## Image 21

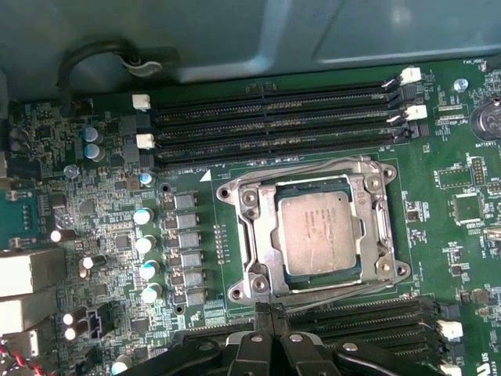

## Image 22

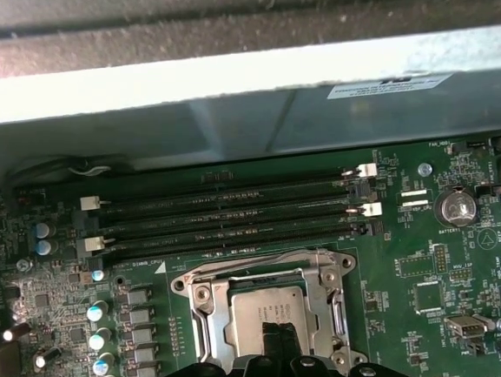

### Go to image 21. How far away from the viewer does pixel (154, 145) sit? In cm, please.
~15.8 cm

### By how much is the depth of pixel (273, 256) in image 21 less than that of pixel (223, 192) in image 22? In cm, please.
2.5 cm

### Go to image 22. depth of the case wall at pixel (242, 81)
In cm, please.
~4.4 cm

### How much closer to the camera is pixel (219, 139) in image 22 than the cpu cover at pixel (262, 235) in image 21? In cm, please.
2.5 cm

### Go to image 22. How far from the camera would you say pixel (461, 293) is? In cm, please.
~19.3 cm

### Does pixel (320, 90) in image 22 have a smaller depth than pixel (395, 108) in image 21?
Yep

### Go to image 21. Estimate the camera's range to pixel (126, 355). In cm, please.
~16.6 cm

